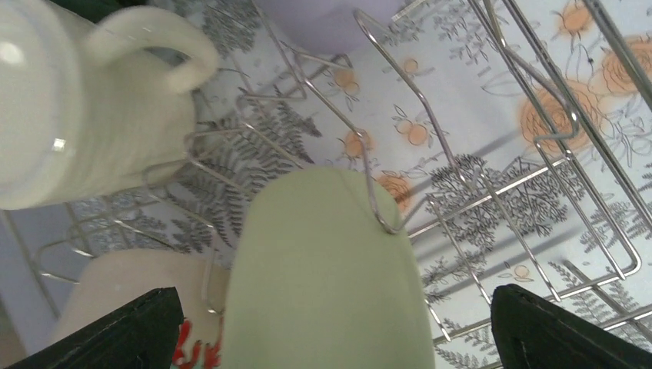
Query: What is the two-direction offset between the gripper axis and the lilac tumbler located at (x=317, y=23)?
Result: Left by 7 mm, up by 74 mm
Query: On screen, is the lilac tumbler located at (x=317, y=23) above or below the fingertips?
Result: Above
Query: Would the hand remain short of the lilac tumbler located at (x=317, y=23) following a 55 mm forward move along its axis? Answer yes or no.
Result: Yes
